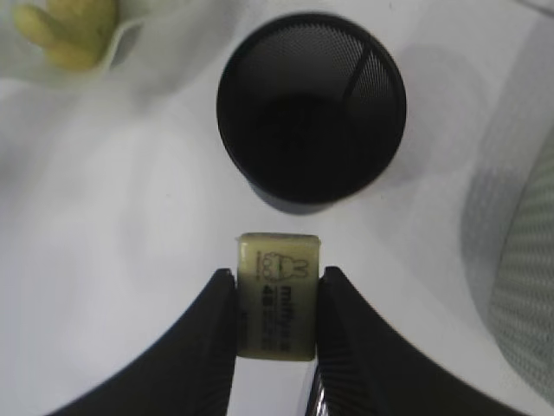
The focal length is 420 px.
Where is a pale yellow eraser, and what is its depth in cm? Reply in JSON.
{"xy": [278, 295], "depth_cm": 11.0}
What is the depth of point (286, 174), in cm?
27.8
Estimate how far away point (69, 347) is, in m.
0.28
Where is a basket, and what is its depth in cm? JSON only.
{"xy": [519, 260], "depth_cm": 23.6}
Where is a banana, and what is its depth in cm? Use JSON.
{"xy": [69, 30], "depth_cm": 22.9}
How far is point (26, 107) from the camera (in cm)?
29.2
